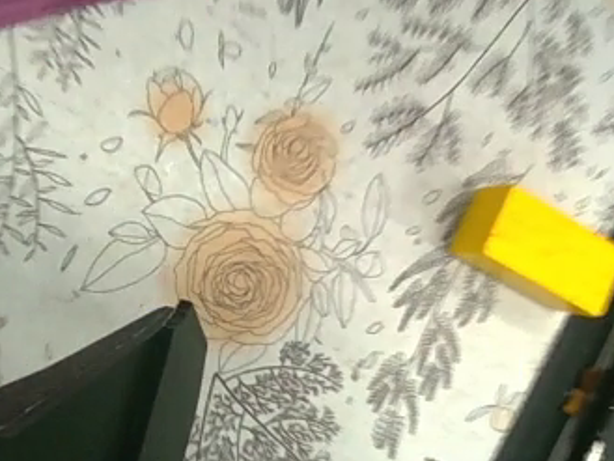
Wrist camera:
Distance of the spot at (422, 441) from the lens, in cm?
Its depth is about 26.6 centimetres.
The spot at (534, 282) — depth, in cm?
It's about 25.4 centimetres away.
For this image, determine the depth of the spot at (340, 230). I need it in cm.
Around 25.9 centimetres.
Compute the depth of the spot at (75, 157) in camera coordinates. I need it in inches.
The spot at (75, 157) sits about 9.4 inches away.
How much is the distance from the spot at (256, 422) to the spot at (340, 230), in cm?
I get 6.5 centimetres.
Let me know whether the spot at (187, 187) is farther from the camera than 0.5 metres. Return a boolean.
false
